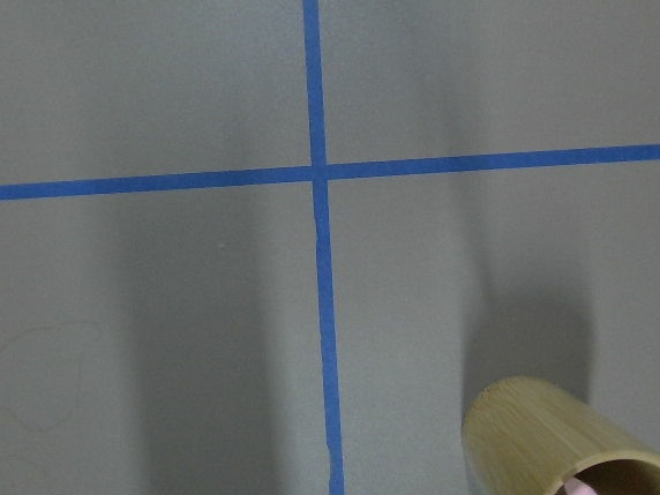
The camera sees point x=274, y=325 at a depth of 35 centimetres.
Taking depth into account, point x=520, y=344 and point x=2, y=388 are 35 centimetres apart.
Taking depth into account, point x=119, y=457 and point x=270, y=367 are 12 centimetres apart.
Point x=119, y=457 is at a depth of 36 centimetres.
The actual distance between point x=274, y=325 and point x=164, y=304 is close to 7 centimetres.
